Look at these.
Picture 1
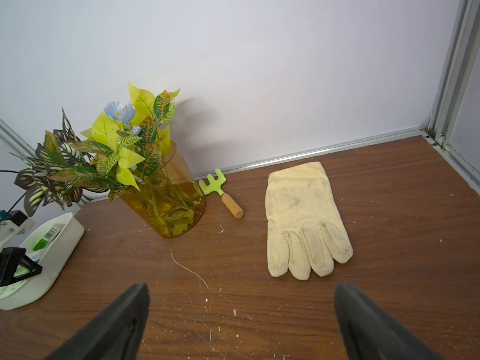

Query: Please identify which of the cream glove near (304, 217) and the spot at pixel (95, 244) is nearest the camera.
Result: cream glove near (304, 217)
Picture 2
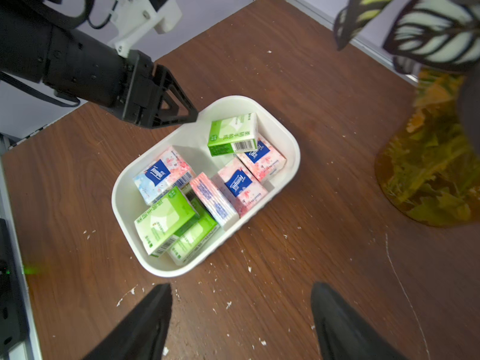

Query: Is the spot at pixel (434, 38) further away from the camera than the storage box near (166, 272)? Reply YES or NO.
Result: NO.
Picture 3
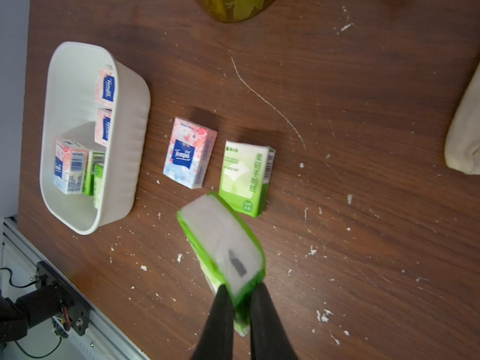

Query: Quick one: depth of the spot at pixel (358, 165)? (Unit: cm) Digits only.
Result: 20.7
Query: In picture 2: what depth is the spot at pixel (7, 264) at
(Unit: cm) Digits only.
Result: 30.3
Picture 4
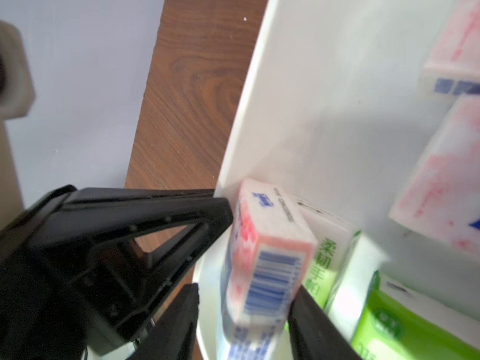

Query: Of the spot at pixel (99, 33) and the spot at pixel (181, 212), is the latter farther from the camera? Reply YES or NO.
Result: NO.
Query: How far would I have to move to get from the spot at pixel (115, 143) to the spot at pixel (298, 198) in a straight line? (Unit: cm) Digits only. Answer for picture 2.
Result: 35.8
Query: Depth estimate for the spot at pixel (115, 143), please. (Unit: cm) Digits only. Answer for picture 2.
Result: 39.2
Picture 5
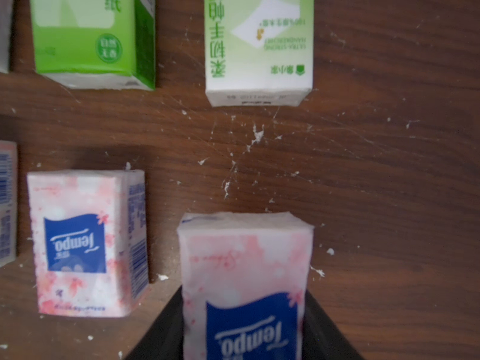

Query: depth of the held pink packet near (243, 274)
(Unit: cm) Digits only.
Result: 6.8
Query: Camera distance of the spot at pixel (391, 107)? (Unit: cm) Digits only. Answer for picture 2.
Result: 37.8
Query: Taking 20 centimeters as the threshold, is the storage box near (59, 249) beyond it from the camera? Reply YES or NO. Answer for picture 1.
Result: YES.
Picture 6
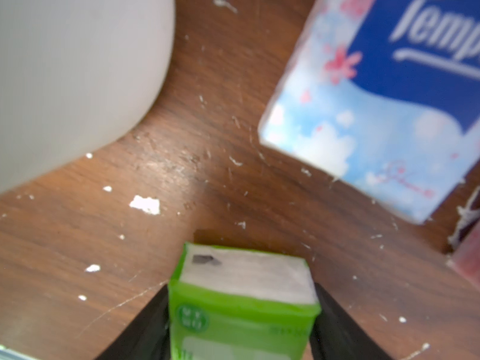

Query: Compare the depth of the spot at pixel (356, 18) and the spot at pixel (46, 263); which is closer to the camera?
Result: spot at pixel (356, 18)
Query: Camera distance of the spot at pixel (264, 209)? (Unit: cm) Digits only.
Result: 8.7
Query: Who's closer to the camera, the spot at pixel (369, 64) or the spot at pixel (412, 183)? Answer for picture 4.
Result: spot at pixel (412, 183)
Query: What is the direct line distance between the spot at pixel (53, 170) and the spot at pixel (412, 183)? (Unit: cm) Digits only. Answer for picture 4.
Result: 46.4
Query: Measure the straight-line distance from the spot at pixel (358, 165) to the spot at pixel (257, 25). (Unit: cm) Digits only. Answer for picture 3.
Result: 18.6
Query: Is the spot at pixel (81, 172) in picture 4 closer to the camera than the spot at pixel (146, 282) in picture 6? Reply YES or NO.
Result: NO.
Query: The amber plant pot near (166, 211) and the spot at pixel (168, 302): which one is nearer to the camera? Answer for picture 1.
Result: spot at pixel (168, 302)
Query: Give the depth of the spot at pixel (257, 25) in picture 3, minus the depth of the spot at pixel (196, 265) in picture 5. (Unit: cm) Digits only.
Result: 17.2
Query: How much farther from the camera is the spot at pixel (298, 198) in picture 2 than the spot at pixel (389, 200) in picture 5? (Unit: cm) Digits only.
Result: 18.3
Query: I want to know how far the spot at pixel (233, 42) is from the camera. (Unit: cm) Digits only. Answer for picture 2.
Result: 49.2
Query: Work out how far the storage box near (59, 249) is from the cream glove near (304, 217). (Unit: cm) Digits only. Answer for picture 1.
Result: 66.1
